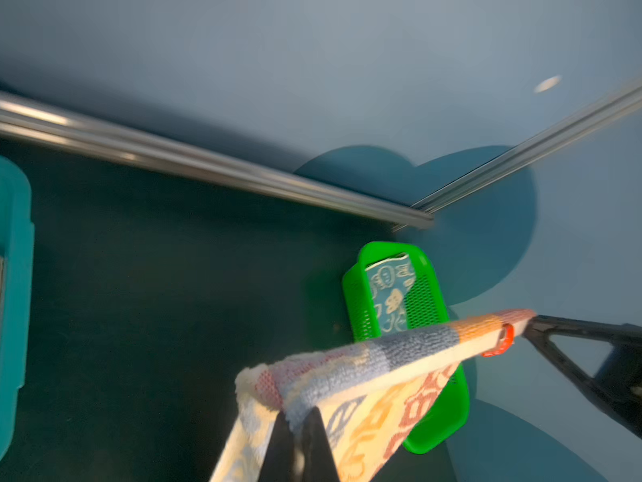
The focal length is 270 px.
camera depth of point <106, 289> - 0.328 metres
closest to lens, point <39, 20> or point <510, 58> - Point <39, 20>
closest to lens, point <226, 166> or point <37, 466> - Point <37, 466>
camera range to point <245, 156> - 0.481 metres
measured depth of point <3, 91> - 0.301 metres
Euclidean distance point <245, 156> to point <106, 289> - 0.291 metres
true distance point <510, 58> to point <3, 91> - 0.646 metres
